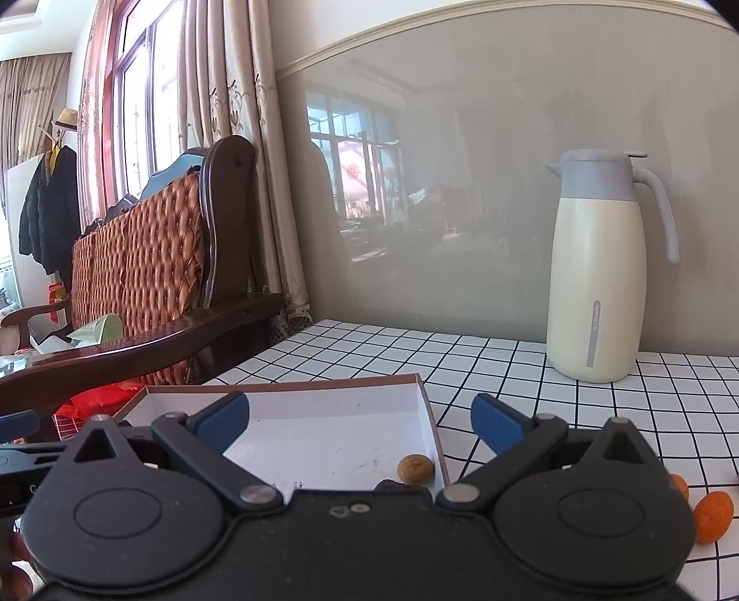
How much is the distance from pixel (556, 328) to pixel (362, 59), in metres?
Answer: about 0.559 metres
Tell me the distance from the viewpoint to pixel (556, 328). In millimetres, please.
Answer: about 374 millimetres
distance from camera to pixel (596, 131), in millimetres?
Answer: about 356 millimetres
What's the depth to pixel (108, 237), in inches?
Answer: about 37.9 inches
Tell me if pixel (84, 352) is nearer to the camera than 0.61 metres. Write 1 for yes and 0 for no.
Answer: 1
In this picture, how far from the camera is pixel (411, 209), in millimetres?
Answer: about 560 millimetres
